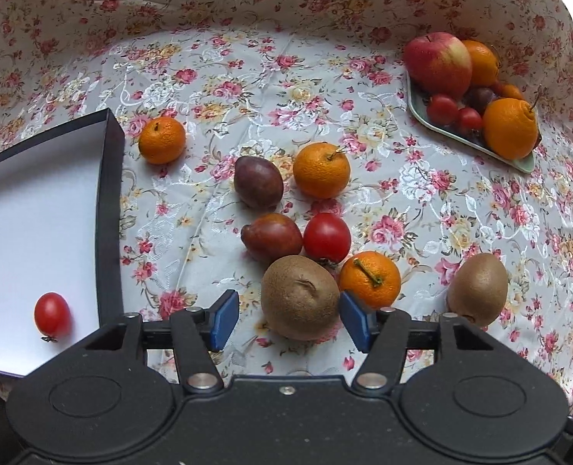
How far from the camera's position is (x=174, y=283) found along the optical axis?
0.196m

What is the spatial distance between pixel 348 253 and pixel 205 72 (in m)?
0.234

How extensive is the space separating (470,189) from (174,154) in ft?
0.896

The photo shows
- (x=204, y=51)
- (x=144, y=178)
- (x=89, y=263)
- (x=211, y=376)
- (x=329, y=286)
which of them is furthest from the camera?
(x=204, y=51)

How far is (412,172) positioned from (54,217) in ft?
1.089

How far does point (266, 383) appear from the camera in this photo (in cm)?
6.0

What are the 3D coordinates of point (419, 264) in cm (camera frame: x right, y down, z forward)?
(10.7, 2.6, 21.3)

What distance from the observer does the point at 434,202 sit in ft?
0.757

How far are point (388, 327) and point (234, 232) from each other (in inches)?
5.83

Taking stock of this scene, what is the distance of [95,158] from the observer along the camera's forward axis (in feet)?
0.721

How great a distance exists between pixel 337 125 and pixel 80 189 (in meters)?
0.244

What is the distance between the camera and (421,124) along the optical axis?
0.261 meters

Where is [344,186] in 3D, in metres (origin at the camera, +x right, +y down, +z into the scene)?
(0.043, -0.034, 0.209)

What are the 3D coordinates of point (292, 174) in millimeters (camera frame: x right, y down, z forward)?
(5, -47, 231)

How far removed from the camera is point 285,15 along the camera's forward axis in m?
0.285

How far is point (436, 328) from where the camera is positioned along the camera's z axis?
8.9cm

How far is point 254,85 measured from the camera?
0.256m

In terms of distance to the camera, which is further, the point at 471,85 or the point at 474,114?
the point at 471,85

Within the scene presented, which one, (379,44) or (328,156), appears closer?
(328,156)

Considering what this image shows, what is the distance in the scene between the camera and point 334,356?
18.8 cm

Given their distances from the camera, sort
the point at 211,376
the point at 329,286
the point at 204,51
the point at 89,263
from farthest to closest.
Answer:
the point at 204,51
the point at 89,263
the point at 329,286
the point at 211,376

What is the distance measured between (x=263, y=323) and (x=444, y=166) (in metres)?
0.217

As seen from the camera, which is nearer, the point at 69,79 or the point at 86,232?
the point at 86,232
